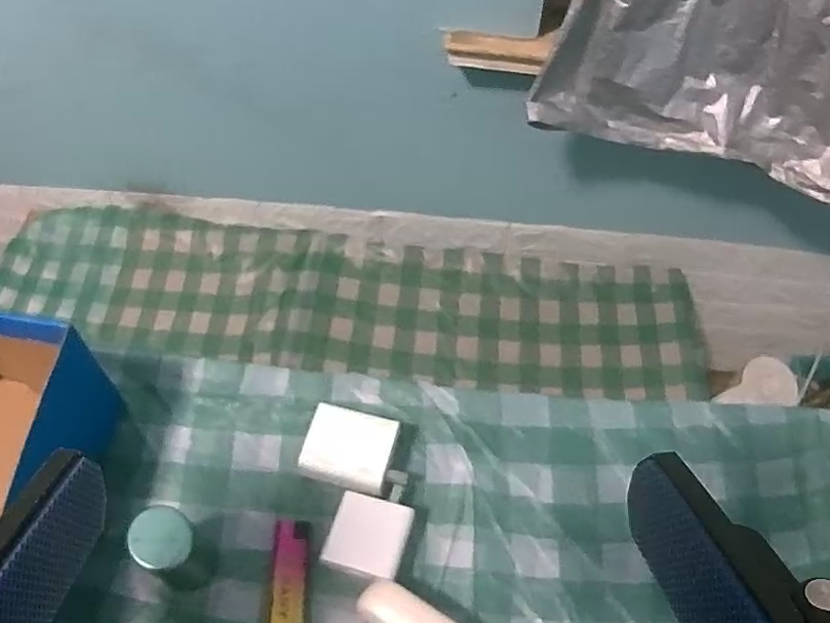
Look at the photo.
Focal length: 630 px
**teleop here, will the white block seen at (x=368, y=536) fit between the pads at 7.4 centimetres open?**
Yes.

